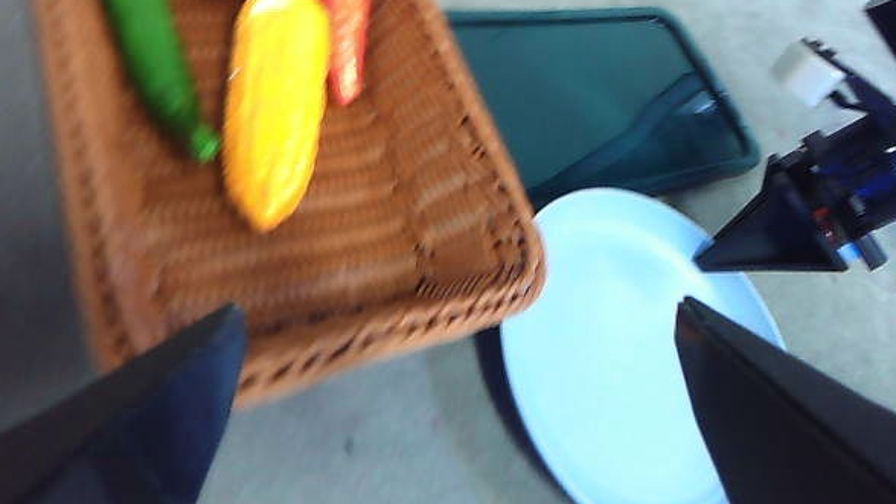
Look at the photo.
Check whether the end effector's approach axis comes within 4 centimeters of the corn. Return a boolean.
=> false
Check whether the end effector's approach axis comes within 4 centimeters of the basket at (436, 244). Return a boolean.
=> false
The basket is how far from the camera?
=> 36.5 centimeters
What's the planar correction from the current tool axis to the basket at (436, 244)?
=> 1.5 centimeters left, 10.2 centimeters down
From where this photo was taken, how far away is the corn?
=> 32.6 centimeters
